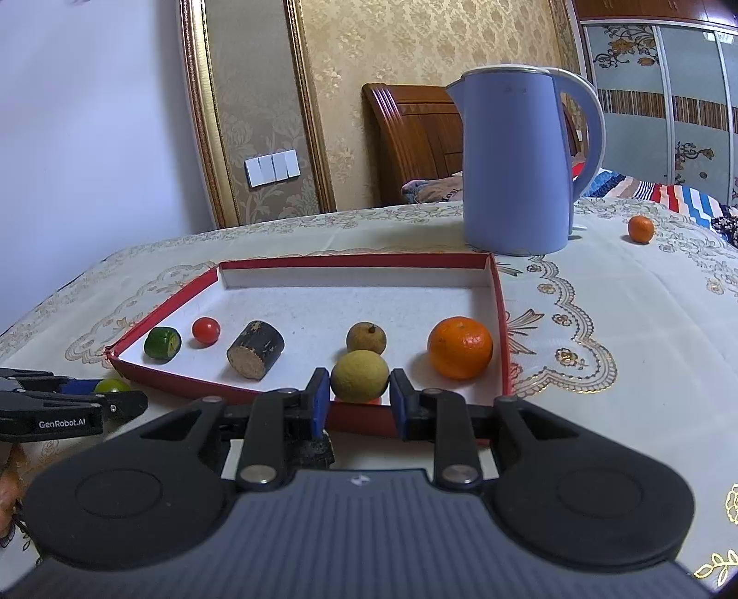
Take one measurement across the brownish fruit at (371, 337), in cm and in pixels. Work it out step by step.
Real size ≈ 2.8 cm
Edge pixels: (347, 335), (386, 339)
Apparent size = sqrt((386 - 347)^2 + (339 - 335)^2) = 39 px
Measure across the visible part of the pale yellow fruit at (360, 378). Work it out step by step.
Real size ≈ 2.3 cm
Edge pixels: (360, 349), (360, 402)
Apparent size = 402 - 349 = 53 px
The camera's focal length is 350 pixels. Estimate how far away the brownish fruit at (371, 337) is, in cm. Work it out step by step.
Depth = focal length * real size / apparent size = 350 * 2.8 / 39 = 25.1 cm
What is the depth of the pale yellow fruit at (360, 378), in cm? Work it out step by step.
Depth = focal length * real size / apparent size = 350 * 2.3 / 53 = 15.2 cm
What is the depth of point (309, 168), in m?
1.108
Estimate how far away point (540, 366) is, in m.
0.213
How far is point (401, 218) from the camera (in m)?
0.590
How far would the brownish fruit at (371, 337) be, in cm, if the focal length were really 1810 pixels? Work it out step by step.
Depth = focal length * real size / apparent size = 1810 * 2.8 / 39 = 129.9 cm
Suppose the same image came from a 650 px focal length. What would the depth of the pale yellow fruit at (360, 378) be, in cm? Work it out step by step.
Depth = focal length * real size / apparent size = 650 * 2.3 / 53 = 28.2 cm
